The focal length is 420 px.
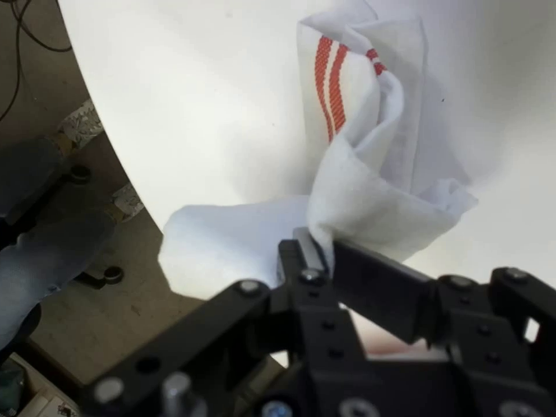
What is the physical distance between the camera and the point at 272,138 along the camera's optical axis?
0.981 feet

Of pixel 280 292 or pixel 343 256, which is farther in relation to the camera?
pixel 343 256

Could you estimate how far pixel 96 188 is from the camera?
137.9 cm

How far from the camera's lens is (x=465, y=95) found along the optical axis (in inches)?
10.05

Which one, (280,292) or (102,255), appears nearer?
(280,292)

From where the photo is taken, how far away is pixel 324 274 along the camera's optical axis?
0.131m

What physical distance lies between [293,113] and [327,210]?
0.142 meters

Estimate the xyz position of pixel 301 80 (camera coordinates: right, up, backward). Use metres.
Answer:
(0.014, 0.079, -0.265)

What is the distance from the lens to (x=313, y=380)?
8.2 cm

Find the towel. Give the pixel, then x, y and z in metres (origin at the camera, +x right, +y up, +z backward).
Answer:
(375, 200), at (0.035, 0.003, -0.159)

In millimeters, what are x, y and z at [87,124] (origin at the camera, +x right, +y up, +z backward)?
(-568, 250, -1222)

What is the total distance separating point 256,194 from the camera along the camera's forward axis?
326 mm

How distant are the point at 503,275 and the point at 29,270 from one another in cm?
97.1

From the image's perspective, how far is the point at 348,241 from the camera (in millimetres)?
160

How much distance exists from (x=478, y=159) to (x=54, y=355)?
223.9 cm

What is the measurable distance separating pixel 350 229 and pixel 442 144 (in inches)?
5.53

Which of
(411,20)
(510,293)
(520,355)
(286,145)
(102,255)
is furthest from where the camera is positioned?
(102,255)

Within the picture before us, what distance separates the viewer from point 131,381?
0.083 metres
